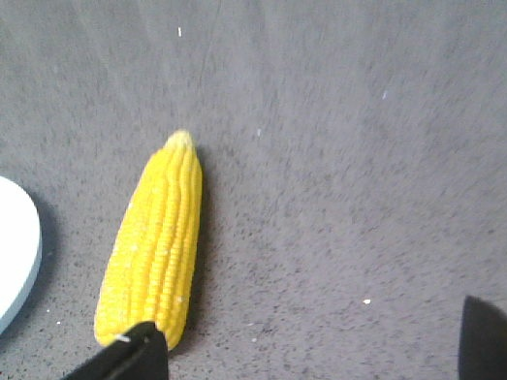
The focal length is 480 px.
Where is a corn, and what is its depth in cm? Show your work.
Position in the image: (147, 280)
Edges: (118, 233), (195, 248)
Apparent size = sqrt((195 - 118)^2 + (248 - 233)^2) = 78 px
Actual size ≈ 4.8 cm
Distance = focal length * actual size / apparent size = 480 * 4.8 / 78 = 29.5 cm
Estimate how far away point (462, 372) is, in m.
0.117
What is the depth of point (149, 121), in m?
0.429
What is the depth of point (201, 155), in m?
0.399
